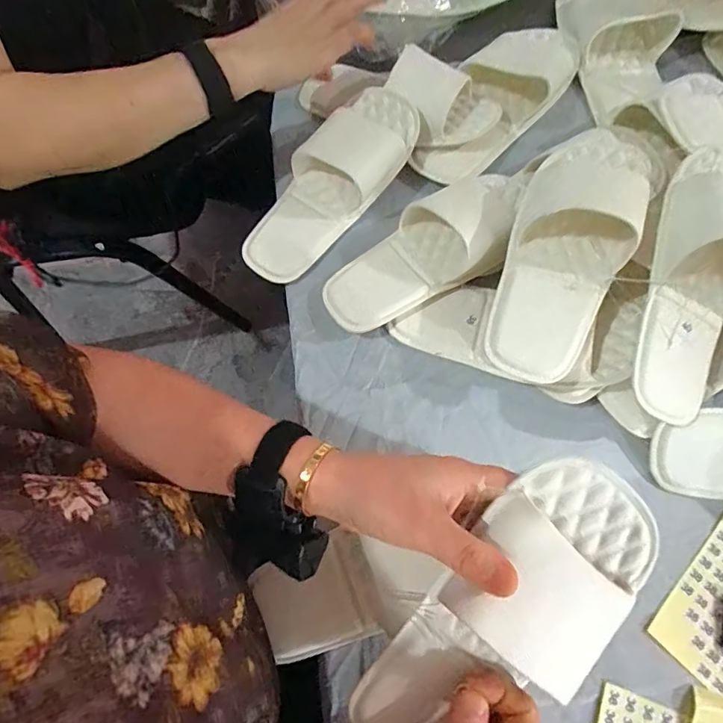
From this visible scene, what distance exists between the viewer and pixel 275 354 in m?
1.173

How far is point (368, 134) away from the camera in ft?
1.618

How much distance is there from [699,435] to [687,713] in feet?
0.710

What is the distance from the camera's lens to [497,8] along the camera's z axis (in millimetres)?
597

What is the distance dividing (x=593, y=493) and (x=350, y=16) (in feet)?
1.640

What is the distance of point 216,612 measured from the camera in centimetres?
30.3

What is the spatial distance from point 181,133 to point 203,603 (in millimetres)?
428

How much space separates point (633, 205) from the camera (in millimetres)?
397

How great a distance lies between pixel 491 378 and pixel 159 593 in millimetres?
316

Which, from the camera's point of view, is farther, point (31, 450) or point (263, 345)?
point (263, 345)

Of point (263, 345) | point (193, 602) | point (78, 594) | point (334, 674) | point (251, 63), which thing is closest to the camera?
point (78, 594)

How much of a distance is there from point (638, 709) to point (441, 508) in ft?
0.889

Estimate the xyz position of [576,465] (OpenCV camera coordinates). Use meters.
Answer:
(0.129, 0.062, 0.279)

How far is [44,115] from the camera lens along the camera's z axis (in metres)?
0.413

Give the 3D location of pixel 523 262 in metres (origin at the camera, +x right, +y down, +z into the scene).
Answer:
(0.143, -0.087, 0.410)

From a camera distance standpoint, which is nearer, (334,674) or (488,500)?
(488,500)

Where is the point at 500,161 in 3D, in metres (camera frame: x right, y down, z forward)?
(0.157, -0.225, 0.527)

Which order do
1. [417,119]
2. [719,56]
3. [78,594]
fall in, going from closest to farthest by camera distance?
[78,594], [417,119], [719,56]

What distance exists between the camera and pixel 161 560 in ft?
0.894

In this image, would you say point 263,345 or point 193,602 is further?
point 263,345

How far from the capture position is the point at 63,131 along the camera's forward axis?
427 mm

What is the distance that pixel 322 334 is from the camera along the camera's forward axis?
0.469 m

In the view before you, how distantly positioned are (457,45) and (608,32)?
0.595 feet
